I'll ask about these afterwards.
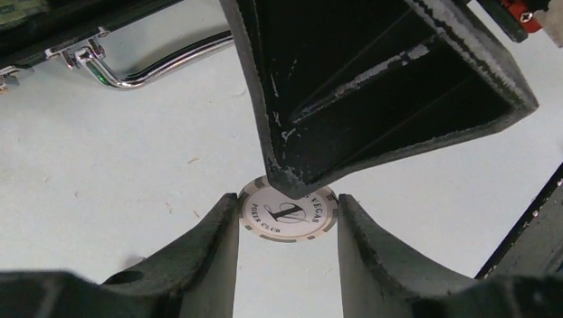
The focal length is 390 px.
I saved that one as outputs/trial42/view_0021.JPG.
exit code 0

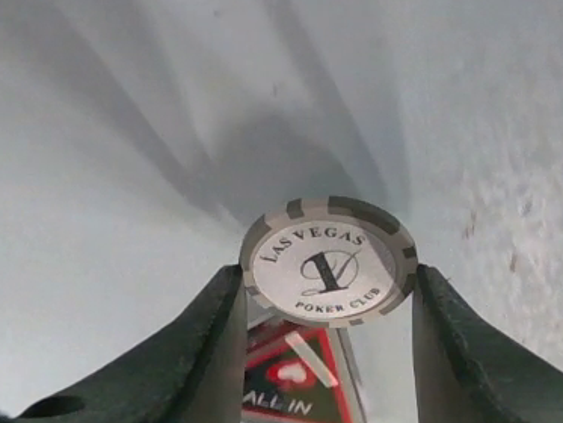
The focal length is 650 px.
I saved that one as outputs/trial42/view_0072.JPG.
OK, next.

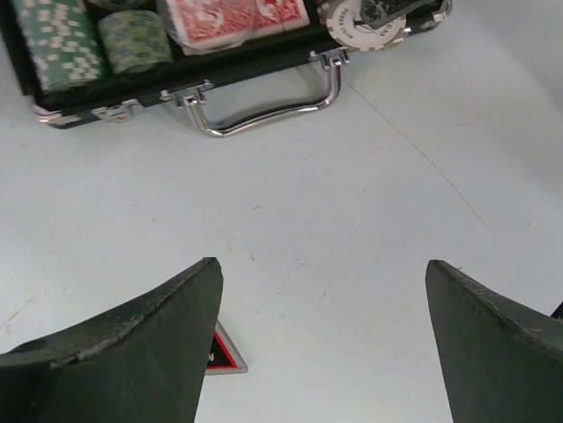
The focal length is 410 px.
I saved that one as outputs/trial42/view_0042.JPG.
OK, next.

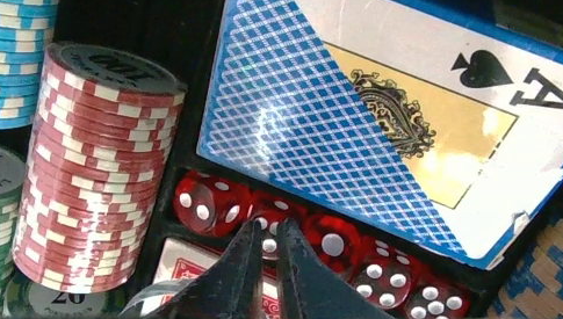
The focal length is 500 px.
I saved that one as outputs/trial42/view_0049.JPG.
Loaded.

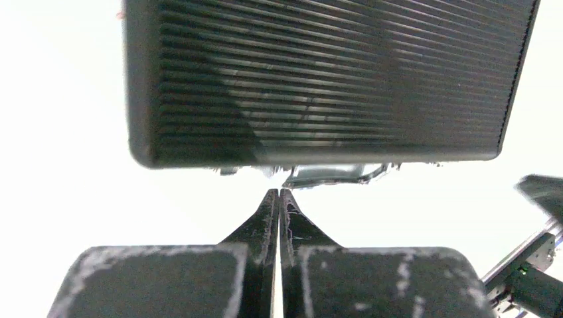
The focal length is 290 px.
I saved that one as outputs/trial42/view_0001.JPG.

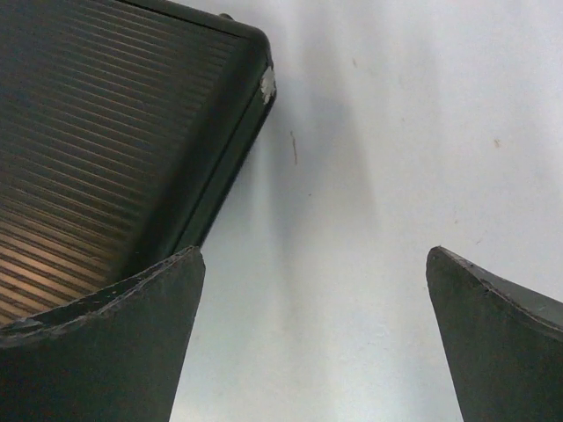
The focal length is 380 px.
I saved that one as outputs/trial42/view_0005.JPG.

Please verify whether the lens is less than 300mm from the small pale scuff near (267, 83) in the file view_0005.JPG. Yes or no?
Yes.
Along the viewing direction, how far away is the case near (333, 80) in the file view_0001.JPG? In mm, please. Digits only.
165
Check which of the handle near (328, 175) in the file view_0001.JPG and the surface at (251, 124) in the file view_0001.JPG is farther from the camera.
handle near (328, 175) in the file view_0001.JPG
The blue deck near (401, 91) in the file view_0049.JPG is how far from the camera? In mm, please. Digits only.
118
